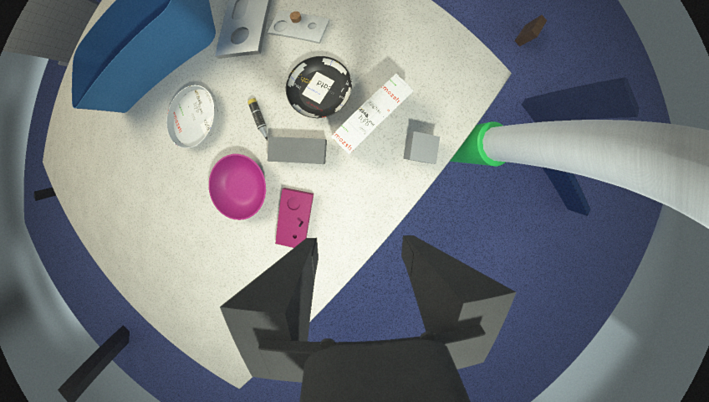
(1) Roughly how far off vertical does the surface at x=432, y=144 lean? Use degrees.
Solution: ~90°
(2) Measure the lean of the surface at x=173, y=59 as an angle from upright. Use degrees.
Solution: ~0°
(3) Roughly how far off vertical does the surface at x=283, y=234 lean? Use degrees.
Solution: ~90°
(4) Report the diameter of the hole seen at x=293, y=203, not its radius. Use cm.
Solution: ~2.5 cm
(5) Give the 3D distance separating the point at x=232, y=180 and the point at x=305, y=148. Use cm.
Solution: ~16.6 cm
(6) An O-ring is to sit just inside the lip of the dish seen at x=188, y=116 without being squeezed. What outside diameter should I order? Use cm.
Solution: ~12.7 cm
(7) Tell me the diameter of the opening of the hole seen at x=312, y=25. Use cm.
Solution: ~1.7 cm
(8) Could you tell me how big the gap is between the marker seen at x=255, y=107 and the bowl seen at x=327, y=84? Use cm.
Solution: ~6.1 cm
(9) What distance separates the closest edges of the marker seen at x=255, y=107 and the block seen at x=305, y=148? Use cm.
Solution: ~1.0 cm
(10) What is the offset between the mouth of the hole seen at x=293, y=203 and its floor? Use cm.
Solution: ~0.5 cm
